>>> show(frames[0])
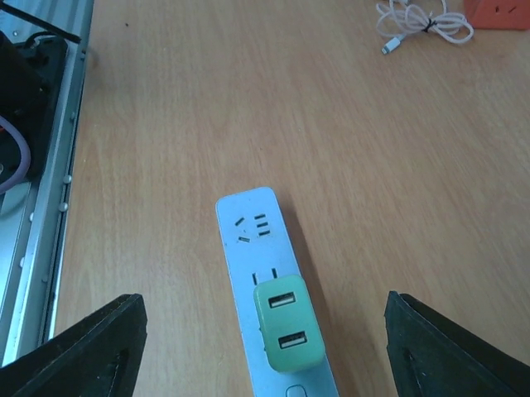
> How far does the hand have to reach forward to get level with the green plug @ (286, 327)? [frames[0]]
34mm
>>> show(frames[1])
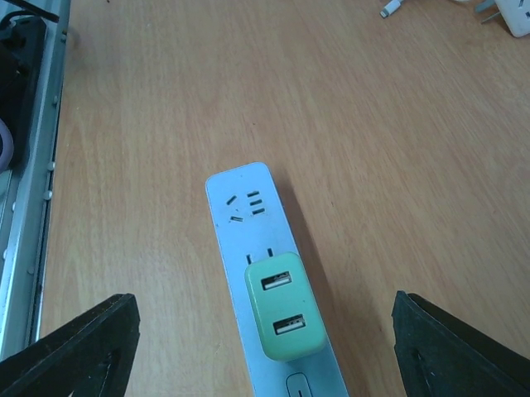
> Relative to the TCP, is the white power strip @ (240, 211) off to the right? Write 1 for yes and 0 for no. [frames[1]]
0
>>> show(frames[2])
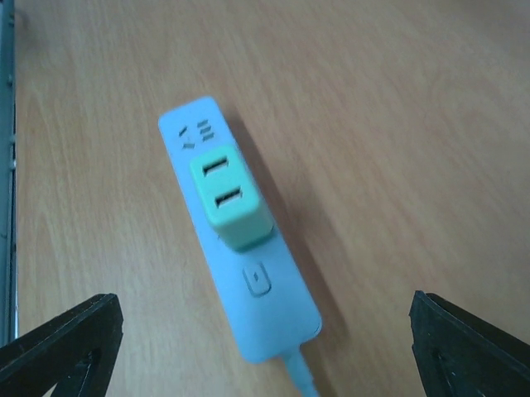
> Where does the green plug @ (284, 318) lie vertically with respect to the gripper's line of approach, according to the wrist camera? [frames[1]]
27mm down
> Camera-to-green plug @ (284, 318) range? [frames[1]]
128mm
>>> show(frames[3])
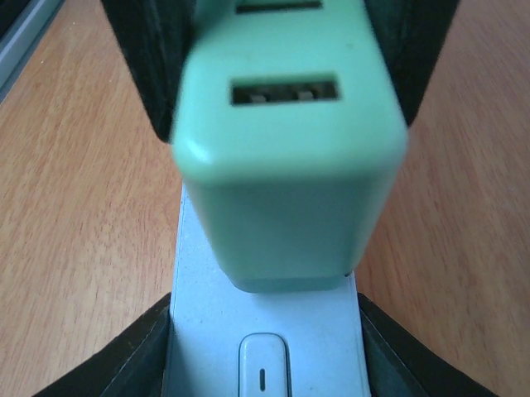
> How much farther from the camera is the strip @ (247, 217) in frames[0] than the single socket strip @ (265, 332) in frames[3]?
153mm
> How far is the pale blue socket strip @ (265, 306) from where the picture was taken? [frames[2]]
165mm
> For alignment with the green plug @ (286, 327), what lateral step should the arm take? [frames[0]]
10mm to the right
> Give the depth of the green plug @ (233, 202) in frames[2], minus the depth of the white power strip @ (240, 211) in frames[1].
-60mm
